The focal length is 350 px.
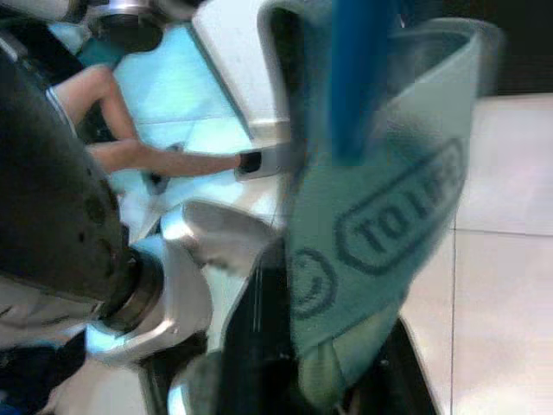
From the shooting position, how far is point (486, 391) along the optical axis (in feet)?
2.451

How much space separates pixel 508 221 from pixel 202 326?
2.941 feet

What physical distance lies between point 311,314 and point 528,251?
101.0 cm

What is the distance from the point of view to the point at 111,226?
0.678ft

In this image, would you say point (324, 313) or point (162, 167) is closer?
point (324, 313)

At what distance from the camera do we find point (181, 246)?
0.356 metres

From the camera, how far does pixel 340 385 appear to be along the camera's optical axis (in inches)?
2.42

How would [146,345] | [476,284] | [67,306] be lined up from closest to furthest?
[67,306]
[146,345]
[476,284]

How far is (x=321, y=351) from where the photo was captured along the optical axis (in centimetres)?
6.1

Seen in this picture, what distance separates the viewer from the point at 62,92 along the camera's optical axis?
88.7cm

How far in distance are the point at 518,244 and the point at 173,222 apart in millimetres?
873

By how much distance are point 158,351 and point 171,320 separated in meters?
0.041

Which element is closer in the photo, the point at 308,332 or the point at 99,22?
the point at 308,332

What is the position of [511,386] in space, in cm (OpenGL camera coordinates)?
(49.6, -38.7, -73.6)

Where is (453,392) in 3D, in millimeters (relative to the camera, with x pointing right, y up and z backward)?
(383, -412, -756)

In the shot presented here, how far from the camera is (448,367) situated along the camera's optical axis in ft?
2.593

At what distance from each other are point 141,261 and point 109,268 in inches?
2.84

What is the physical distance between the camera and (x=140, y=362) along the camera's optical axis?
0.294 meters

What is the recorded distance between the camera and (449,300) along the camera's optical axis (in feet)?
2.813

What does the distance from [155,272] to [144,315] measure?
0.108ft

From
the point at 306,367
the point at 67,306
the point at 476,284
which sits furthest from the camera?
the point at 476,284

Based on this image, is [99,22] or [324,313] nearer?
[324,313]

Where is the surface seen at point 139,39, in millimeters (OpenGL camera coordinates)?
(-136, 163, -346)
